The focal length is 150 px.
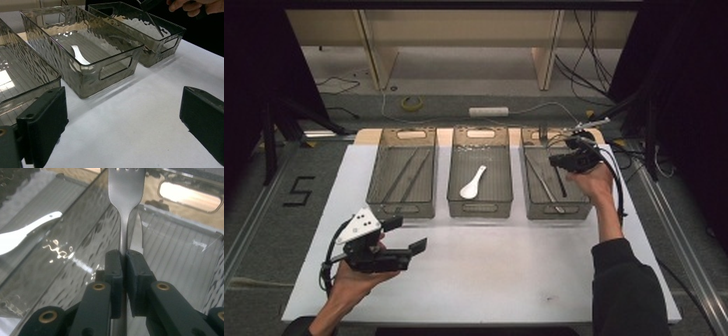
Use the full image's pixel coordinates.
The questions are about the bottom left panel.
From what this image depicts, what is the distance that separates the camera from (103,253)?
0.229m

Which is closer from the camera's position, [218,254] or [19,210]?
[218,254]

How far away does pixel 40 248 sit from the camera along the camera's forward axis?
0.166 metres

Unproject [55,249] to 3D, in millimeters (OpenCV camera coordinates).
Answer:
(-71, -3, 191)

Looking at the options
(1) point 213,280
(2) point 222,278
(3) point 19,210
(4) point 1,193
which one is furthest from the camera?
(3) point 19,210

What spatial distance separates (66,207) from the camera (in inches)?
11.10

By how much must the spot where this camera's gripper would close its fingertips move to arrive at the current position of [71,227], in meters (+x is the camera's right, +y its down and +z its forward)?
(-0.060, -0.039, 0.089)

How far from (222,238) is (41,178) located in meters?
0.340

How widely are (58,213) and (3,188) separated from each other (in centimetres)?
9.4

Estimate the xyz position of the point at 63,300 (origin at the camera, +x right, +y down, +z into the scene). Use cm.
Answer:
(-6.7, 6.7, 20.7)

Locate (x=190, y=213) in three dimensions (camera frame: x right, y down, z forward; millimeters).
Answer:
(121, -60, 237)

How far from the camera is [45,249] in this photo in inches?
6.89

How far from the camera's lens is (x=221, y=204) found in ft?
0.662

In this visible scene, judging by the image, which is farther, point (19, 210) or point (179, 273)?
point (19, 210)

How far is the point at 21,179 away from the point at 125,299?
11.35 inches

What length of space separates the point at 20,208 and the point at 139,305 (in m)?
0.300

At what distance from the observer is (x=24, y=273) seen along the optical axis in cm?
16.1

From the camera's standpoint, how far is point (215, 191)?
0.628 feet

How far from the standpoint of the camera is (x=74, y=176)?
312 millimetres

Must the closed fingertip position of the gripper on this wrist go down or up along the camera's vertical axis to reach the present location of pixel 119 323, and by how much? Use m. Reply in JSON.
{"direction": "down", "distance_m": 0.034}

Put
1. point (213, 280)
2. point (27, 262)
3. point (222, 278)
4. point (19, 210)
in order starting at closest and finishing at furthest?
point (27, 262)
point (222, 278)
point (213, 280)
point (19, 210)

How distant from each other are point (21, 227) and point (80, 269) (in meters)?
0.142

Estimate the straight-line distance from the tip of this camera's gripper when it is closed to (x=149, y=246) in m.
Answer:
0.134

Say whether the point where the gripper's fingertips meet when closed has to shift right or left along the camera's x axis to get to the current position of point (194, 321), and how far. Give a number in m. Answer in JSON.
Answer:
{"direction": "right", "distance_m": 0.020}

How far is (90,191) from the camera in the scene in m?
0.202

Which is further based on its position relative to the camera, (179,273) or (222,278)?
(179,273)

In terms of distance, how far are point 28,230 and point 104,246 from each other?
13.1 cm
